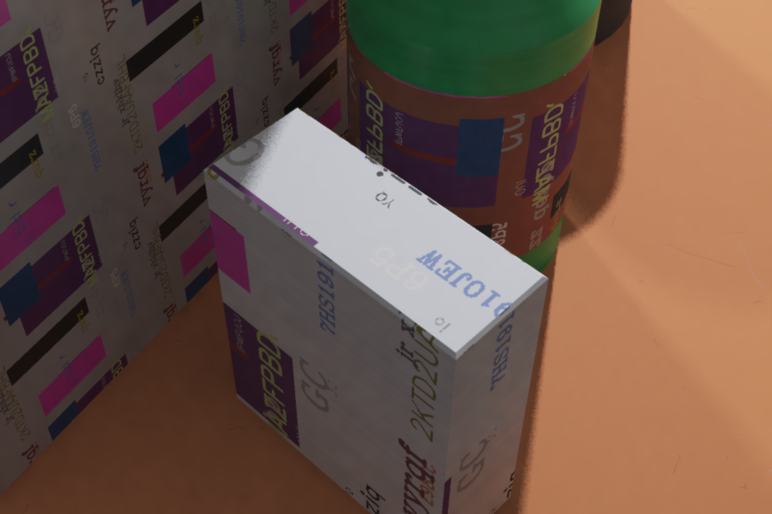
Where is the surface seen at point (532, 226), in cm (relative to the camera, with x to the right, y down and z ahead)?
(4.0, -0.8, 32.0)

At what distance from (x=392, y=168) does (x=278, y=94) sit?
4.5 cm

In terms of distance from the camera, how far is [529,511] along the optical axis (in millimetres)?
292

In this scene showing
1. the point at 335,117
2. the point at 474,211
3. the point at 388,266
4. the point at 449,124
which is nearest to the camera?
the point at 388,266

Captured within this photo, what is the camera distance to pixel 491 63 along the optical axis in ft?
0.88

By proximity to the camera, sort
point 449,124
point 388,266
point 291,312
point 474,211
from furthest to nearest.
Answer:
point 474,211 → point 449,124 → point 291,312 → point 388,266

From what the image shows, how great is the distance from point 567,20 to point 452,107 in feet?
0.11

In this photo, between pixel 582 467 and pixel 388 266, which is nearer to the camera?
pixel 388 266

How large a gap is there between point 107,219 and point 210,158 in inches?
1.53

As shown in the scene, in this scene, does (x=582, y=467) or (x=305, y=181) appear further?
(x=582, y=467)

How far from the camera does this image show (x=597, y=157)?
1.226 feet

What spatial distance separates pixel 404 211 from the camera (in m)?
0.24

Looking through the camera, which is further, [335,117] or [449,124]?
[335,117]

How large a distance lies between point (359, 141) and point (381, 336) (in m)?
0.09

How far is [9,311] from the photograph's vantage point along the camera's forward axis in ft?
0.87

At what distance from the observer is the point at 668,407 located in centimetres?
31.2

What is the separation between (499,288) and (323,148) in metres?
0.05

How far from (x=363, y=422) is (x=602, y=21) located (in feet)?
0.65

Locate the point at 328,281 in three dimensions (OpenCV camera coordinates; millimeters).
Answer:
(-11, 5, 236)

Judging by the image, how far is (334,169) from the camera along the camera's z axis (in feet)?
0.81

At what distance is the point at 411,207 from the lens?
0.24m

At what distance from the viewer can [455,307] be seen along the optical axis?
0.22m

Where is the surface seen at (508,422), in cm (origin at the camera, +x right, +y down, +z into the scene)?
(2.7, 3.6, 26.0)
